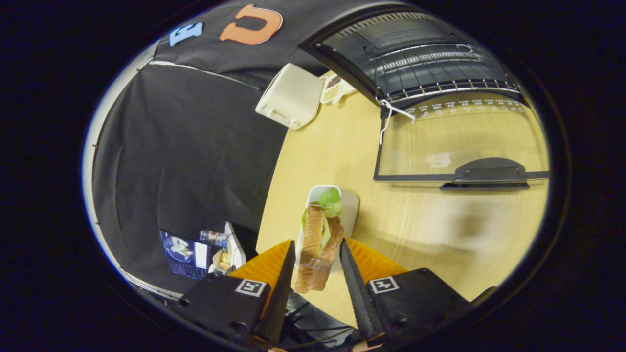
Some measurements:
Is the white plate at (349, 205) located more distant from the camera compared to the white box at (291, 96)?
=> no
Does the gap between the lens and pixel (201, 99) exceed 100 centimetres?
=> no
